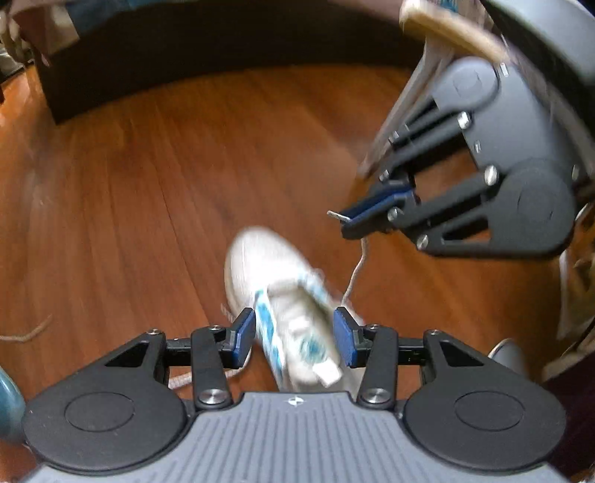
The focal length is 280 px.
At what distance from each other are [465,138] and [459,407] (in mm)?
126

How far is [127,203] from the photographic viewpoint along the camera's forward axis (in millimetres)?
374

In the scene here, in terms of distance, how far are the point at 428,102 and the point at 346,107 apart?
1.784 feet

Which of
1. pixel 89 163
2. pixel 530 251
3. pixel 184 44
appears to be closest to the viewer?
pixel 530 251

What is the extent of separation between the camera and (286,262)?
0.308m

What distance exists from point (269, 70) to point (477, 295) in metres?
0.740

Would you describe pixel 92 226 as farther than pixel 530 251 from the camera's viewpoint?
Yes

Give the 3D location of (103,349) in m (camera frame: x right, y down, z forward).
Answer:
(-0.234, 0.125, 0.266)

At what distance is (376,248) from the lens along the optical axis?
1.364 ft

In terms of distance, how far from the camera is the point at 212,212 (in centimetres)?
39.4

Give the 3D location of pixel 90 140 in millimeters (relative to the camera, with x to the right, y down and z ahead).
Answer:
(-422, -220, 428)

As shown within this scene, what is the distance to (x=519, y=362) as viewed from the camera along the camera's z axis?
338 mm

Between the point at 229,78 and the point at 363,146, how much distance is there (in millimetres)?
387

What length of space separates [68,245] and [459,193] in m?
0.469

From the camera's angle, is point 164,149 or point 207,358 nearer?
point 207,358

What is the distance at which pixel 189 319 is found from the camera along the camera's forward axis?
0.312m

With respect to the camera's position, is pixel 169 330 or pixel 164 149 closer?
pixel 169 330

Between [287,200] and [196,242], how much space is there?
154 mm

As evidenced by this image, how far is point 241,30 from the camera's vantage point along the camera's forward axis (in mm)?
536

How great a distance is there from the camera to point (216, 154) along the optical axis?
1.494ft

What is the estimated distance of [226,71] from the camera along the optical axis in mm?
626

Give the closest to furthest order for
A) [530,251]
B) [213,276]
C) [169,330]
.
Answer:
[530,251]
[169,330]
[213,276]

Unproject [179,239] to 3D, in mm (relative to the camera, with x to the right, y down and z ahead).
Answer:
(-159, -11, 362)
